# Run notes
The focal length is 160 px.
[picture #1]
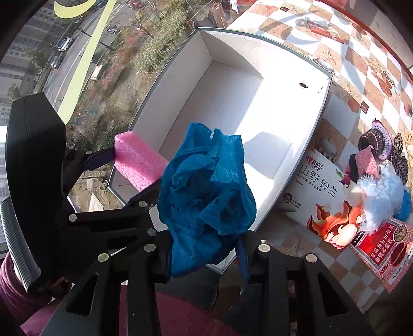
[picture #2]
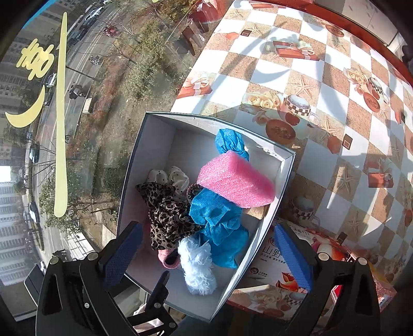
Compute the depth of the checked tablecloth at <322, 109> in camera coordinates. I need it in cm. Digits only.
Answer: 20.9
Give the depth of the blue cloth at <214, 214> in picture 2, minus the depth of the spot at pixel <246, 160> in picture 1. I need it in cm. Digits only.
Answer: -7.1
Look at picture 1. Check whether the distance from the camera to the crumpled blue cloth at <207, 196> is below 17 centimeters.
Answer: Yes
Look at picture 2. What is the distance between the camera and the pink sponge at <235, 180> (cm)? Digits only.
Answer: 15.0
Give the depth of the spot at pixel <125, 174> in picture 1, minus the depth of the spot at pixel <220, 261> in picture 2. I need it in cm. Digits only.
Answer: -6.0
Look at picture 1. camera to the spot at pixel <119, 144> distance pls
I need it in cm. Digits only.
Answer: 15.1
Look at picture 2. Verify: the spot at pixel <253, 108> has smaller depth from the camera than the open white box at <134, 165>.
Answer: No
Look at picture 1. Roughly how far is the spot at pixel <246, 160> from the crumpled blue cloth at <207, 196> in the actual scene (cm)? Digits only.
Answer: 17.5
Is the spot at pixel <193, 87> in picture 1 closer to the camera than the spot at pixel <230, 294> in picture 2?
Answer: No
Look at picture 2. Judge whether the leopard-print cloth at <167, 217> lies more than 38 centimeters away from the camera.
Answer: No
